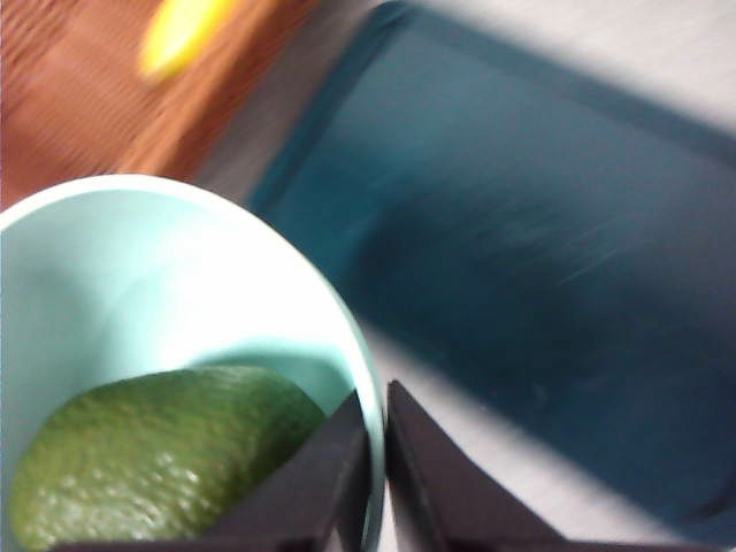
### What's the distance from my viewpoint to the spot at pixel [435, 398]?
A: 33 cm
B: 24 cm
B: 24 cm

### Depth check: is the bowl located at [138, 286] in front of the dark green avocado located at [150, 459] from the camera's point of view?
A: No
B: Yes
A: No

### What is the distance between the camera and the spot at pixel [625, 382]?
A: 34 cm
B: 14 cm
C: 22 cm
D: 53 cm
C: 22 cm

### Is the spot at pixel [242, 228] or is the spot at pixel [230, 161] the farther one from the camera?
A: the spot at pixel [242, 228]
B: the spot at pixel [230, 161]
B: the spot at pixel [230, 161]

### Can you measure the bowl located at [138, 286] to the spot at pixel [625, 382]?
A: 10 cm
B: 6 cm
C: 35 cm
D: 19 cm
D: 19 cm

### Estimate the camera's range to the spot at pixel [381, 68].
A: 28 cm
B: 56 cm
A: 28 cm

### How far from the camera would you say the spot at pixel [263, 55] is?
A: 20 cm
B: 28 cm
B: 28 cm

